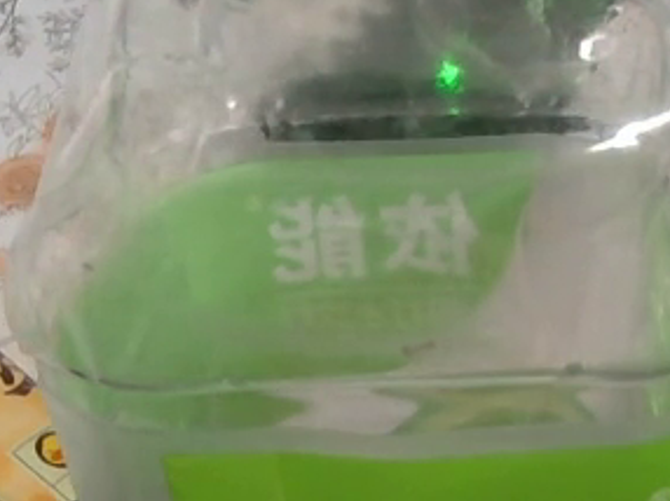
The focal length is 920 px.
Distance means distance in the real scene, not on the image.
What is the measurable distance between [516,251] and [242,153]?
0.021 metres

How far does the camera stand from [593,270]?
6.5 cm

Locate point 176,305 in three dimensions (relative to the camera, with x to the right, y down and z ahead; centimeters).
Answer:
(-1.1, 0.4, 6.5)

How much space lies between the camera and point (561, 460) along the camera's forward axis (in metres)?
0.065

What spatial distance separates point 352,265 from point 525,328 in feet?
0.043

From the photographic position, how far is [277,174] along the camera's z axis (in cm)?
6.5

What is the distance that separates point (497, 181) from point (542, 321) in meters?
0.010

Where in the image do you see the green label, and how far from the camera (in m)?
(441, 455), 0.064 m

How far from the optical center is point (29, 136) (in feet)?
1.456

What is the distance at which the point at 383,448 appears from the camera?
64mm

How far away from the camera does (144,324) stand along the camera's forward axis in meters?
0.066

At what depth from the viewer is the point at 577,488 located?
0.066 m

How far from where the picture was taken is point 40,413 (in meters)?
0.321

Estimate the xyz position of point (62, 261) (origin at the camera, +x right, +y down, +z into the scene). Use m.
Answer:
(-0.020, 0.001, 0.069)
